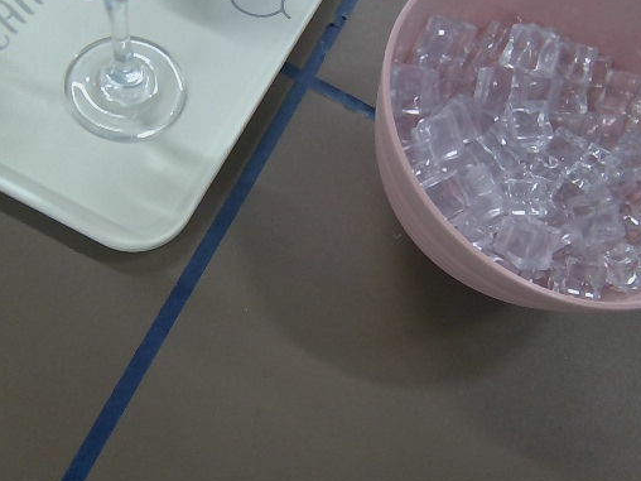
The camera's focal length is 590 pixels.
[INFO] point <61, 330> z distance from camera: 29.9 centimetres.
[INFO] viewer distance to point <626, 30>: 34.7 centimetres.
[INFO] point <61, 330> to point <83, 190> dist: 7.9 centimetres.
